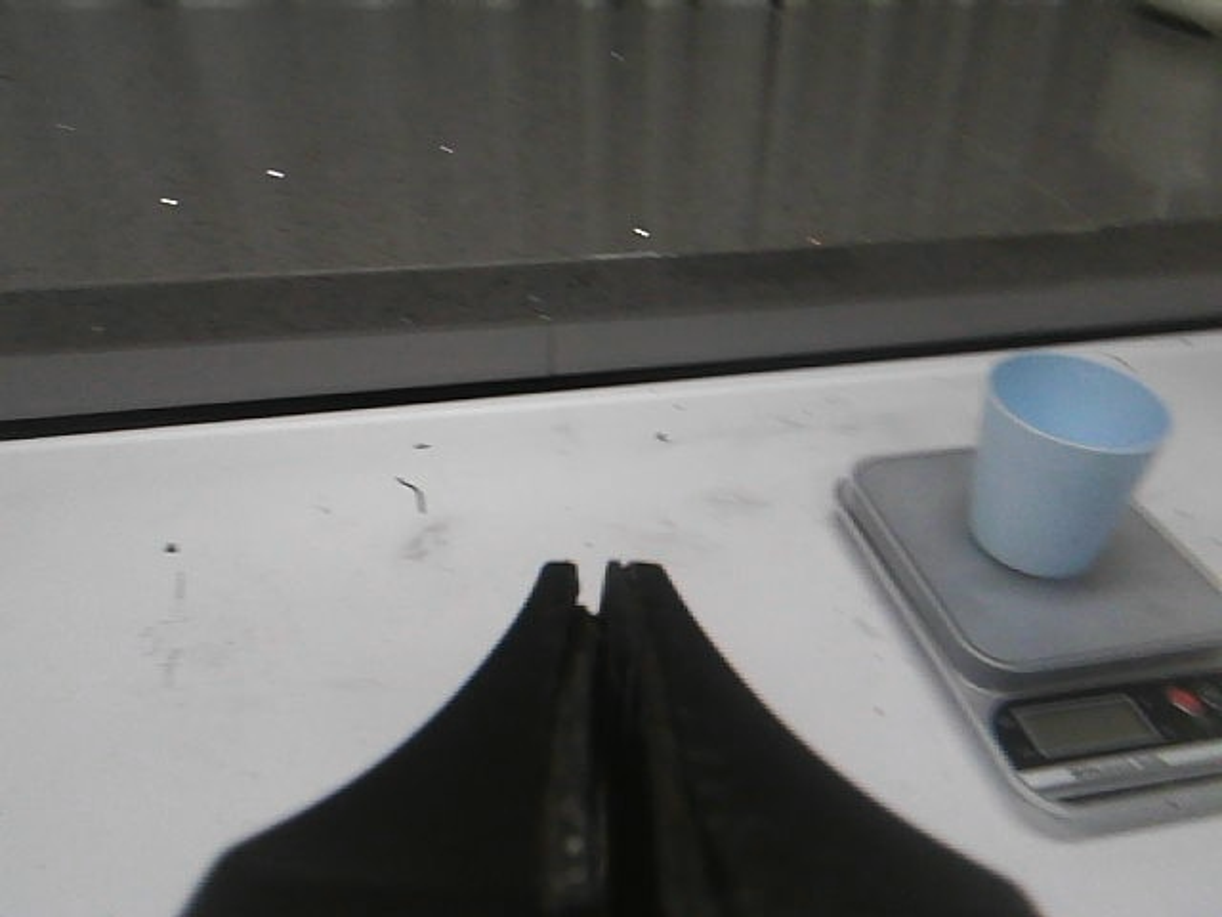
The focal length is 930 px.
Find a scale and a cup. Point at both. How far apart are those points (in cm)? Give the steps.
Scale: pixel (1083, 679), depth ≈ 40.6 cm
Cup: pixel (1041, 449), depth ≈ 39.6 cm
Offset in the image plane ≈ 10.2 cm
Depth offset = 40.6 - 39.6 = 1.0 cm
Distance = √(offset in the image plane² + depth offset²) = √(10.2² + 1.0²) = 10.2 cm
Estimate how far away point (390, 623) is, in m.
0.449
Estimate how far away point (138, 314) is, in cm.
53.1
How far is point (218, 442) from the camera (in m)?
0.560
